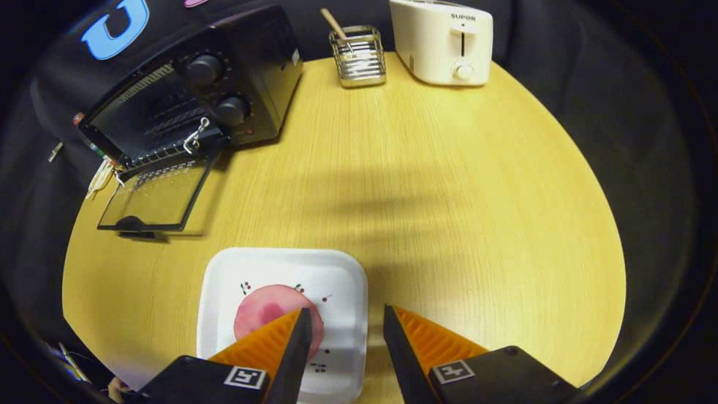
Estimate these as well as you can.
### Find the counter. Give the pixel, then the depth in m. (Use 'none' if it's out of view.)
column 456, row 180, 0.238 m

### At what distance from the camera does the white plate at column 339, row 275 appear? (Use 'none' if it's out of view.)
I'd estimate 0.191 m.

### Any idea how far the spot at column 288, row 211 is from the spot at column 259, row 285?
About 0.092 m, straight-line.

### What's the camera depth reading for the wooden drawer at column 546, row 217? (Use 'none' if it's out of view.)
none

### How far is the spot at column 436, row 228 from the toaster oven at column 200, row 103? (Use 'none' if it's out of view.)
~0.303 m

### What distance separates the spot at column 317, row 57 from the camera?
The camera is 0.474 m from the spot at column 317, row 57.

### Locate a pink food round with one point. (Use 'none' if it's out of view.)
column 266, row 308

